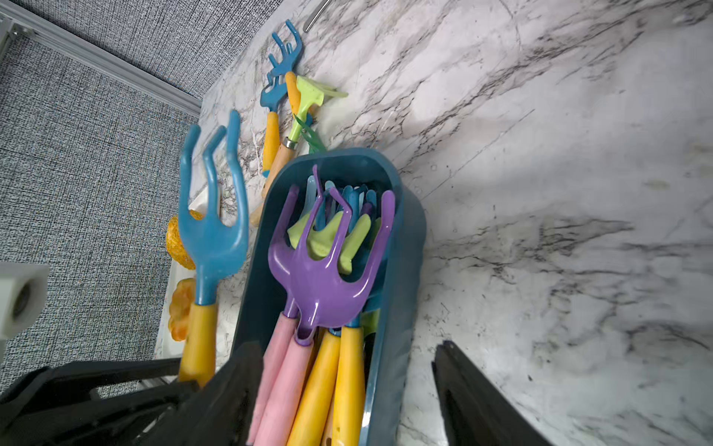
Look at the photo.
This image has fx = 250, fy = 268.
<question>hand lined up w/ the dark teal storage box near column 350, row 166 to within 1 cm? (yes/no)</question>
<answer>No</answer>
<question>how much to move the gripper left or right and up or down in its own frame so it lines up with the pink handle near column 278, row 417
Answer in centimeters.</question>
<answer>The alignment correction needed for the pink handle near column 278, row 417 in gripper coordinates is 5.1 cm to the left and 11.6 cm down.</answer>
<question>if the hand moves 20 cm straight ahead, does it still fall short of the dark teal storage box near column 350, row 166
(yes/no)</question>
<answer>No</answer>
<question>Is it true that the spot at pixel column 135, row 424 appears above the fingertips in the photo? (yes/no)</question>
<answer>No.</answer>
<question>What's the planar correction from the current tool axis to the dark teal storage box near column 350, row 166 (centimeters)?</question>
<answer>The gripper should go 0.1 cm to the right and 3.0 cm up.</answer>
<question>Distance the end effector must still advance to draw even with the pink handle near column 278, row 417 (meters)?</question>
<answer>0.039 m ahead.</answer>
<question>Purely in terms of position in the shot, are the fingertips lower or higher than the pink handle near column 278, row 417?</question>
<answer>In the shot, the fingertips appear higher than the pink handle near column 278, row 417.</answer>
